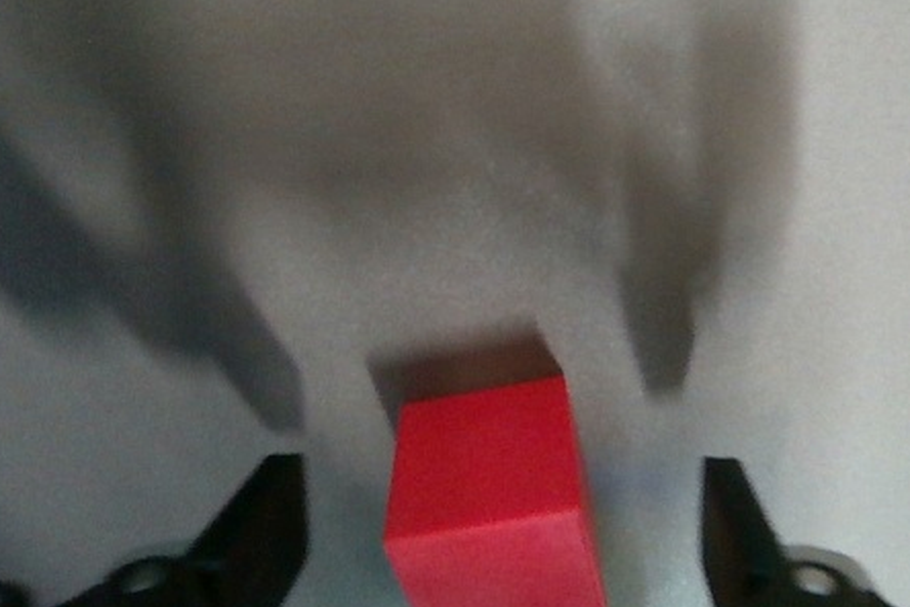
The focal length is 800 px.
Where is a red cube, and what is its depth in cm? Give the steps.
Position in the image: (490, 548)
Endpoints: (383, 537), (587, 502)
Apparent span = sqrt((587 - 383)^2 + (537 - 502)^2) = 207 px
Physical span: about 3.4 cm
Distance from the camera = focal length * physical span / apparent span = 800 * 3.4 / 207 = 13.1 cm
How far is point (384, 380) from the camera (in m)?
0.159
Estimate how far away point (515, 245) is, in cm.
14.5
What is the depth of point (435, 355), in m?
0.156
